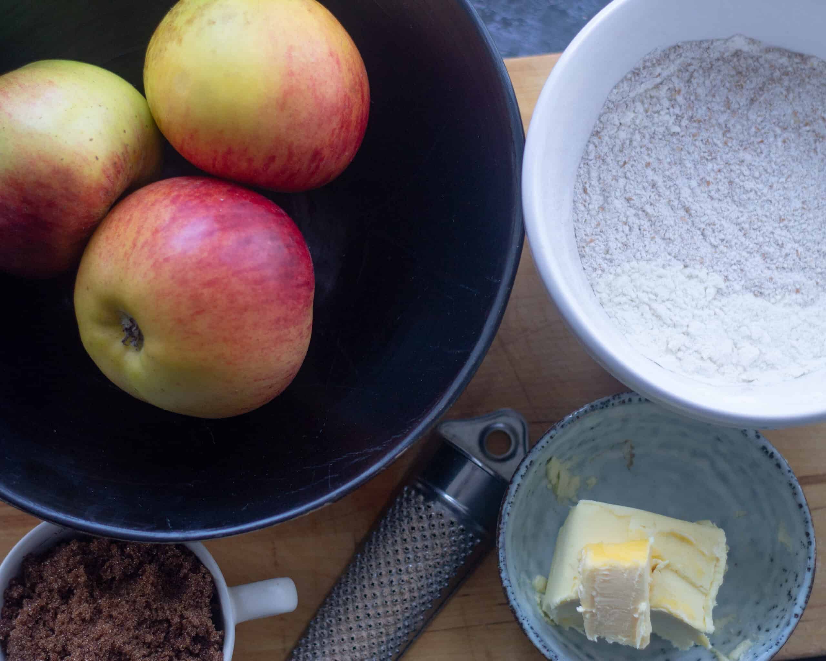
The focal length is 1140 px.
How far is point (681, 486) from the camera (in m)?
0.458
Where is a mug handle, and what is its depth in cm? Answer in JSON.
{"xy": [263, 599], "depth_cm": 42.6}
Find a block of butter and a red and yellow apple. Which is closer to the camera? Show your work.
Block of butter: pixel (669, 567), depth ≈ 42.0 cm
Red and yellow apple: pixel (196, 297), depth ≈ 36.3 cm
Comparison: 36.3 < 42.0
Closer to the camera: red and yellow apple
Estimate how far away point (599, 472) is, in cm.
45.9
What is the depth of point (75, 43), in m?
0.424
